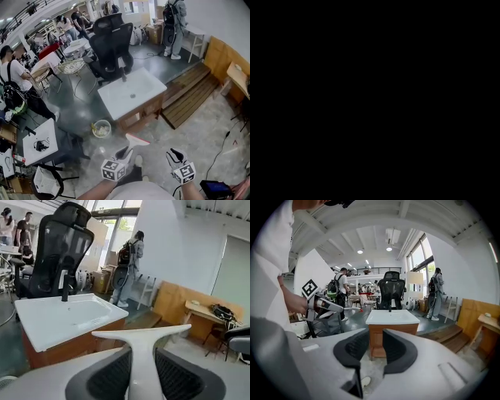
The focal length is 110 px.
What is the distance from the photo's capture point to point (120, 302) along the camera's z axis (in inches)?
89.23

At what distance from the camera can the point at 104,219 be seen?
3719mm

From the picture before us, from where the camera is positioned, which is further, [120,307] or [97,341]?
[120,307]

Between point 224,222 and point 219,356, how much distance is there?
2.860m

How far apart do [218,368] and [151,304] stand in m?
1.958

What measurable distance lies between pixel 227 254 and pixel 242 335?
2.770 metres

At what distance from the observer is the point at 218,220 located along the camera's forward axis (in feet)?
5.486

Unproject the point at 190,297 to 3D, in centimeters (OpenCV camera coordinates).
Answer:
(145.2, -4.9, 224.7)

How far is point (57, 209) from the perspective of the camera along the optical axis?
0.625 metres

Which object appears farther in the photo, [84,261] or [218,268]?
[84,261]

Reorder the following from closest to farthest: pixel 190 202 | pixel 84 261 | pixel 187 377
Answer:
pixel 187 377
pixel 190 202
pixel 84 261

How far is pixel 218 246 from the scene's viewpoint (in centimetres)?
180.4

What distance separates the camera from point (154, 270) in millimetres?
2651

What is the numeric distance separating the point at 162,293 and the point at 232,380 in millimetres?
2182

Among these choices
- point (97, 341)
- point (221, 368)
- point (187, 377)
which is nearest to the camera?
point (187, 377)

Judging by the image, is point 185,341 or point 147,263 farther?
point 147,263

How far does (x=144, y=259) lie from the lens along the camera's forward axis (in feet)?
9.014

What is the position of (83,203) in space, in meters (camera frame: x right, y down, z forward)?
(-2.025, -4.257, 4.047)

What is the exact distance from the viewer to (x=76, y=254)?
3.182ft

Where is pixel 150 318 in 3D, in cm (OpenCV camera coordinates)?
(50.9, 38.2, 226.2)

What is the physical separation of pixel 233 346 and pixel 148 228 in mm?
3159

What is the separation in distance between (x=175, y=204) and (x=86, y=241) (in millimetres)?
2143

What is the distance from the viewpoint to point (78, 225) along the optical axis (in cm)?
74.5
